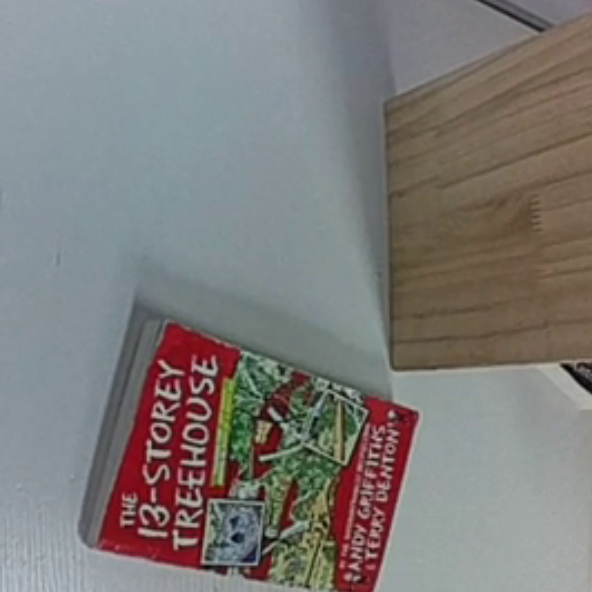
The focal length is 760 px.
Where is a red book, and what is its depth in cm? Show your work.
Pixel: (250, 466)
Edge pixels: (224, 572), (276, 360)
Span in pixels = sqrt((276 - 224)^2 + (572 - 360)^2) = 218 px
Actual span ≈ 12.8 cm
Distance = focal length * actual span / span in pixels = 760 * 12.8 / 218 = 44.6 cm
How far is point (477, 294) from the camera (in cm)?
46.2
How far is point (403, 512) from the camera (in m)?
0.504
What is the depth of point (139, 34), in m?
0.450
